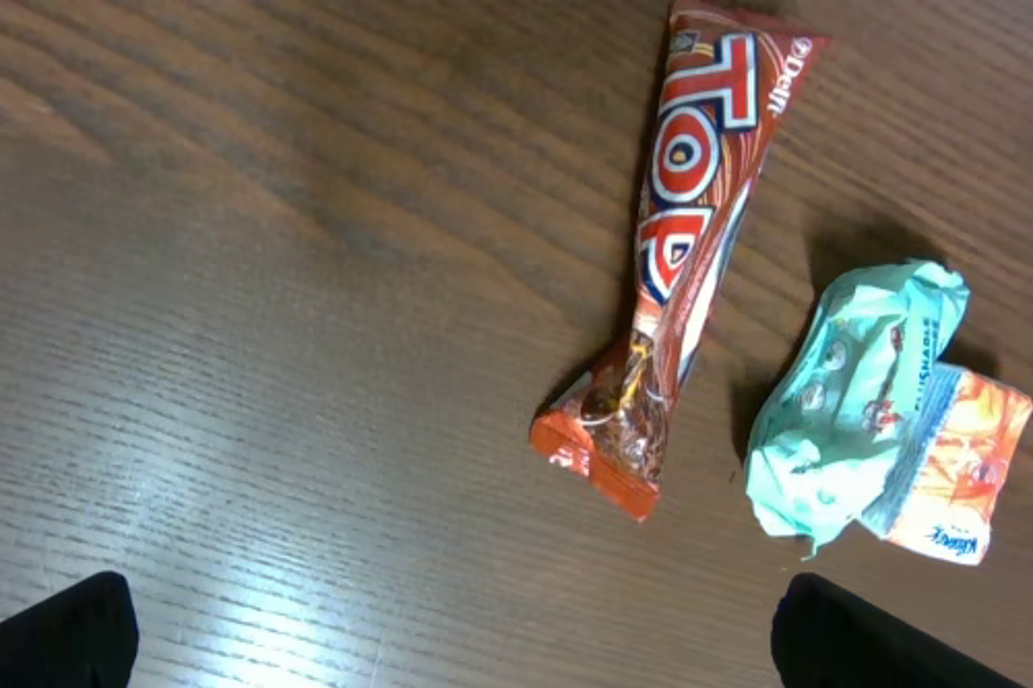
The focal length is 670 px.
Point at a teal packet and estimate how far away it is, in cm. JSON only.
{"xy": [831, 432], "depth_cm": 24.1}
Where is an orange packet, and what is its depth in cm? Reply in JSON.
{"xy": [740, 58], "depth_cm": 21.5}
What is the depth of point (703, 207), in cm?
21.7
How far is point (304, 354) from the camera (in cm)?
23.8
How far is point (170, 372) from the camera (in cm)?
23.1
